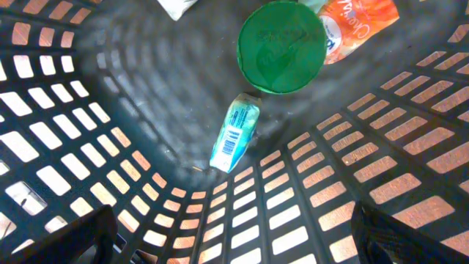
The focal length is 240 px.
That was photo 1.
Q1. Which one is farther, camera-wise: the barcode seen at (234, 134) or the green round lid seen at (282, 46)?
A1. the barcode

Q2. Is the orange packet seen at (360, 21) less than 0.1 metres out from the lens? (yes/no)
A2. no

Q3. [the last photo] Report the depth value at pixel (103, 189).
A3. 0.220 metres

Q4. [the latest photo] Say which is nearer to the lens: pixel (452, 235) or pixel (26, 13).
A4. pixel (452, 235)

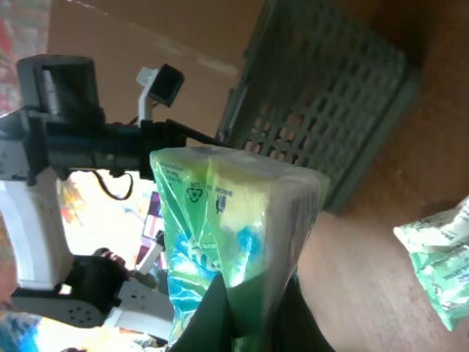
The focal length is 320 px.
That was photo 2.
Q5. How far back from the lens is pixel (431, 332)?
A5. 0.348 metres

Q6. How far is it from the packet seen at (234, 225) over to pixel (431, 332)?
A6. 0.392 metres

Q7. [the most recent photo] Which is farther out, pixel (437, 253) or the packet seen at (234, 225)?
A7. pixel (437, 253)

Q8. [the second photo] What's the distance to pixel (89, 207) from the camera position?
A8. 2.772 metres

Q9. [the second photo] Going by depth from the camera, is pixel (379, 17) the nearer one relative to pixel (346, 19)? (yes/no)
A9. no

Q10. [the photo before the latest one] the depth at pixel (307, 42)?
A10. 0.170 metres

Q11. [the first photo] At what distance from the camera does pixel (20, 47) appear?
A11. 0.202 metres

